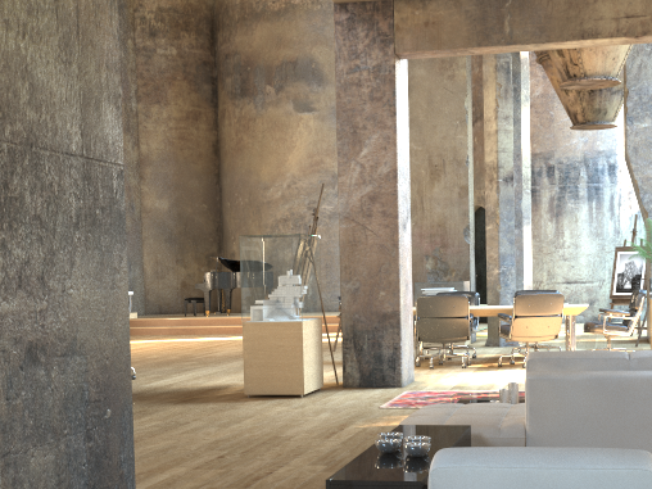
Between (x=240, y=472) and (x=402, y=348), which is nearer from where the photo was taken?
(x=240, y=472)

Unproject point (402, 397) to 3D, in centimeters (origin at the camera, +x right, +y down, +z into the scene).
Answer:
(70, 141, 1031)

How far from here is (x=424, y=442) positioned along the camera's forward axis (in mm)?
4736

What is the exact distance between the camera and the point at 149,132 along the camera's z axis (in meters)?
26.8

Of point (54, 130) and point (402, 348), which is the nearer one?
point (54, 130)

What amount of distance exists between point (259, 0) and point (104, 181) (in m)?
21.9

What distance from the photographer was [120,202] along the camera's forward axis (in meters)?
4.87

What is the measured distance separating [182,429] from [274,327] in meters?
2.25

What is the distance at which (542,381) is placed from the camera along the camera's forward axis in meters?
5.66

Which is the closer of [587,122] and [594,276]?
[587,122]

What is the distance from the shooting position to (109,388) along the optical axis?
184 inches

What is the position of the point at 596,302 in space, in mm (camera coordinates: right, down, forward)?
(5777, 1238, 23971)

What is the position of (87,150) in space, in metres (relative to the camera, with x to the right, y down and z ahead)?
(-0.95, -0.37, 4.59)

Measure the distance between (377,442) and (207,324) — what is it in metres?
19.1

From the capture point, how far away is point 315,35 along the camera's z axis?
83.7 feet

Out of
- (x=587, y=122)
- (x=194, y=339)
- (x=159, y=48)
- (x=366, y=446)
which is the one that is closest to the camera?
(x=366, y=446)

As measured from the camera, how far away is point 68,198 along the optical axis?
4.41 meters

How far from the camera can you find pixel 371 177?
11378 millimetres

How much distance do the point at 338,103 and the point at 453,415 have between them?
5881 millimetres

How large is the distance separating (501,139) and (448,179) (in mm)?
1355

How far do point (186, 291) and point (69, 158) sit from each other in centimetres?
2272

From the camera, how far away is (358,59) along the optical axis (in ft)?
37.5

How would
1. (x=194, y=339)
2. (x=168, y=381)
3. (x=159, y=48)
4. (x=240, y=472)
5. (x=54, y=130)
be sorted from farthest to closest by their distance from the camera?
(x=159, y=48), (x=194, y=339), (x=168, y=381), (x=240, y=472), (x=54, y=130)
